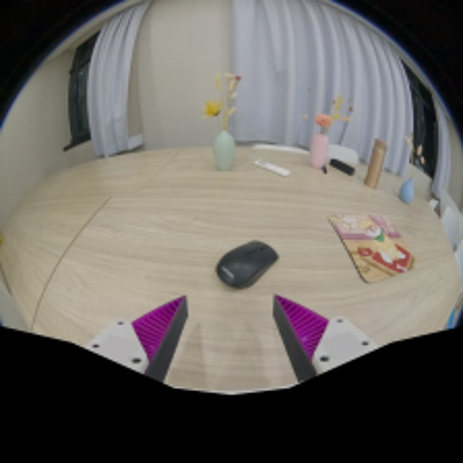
1. how far is the brown bottle from the camera along each axis (x right, y down, z forward)? give three numbers in cm.
(58.0, -23.6, 52.5)
2. Give me the signed offset of the mouse from the camera along each of the axes x right, y down, z forward, in cm.
(1.6, 5.1, 26.1)
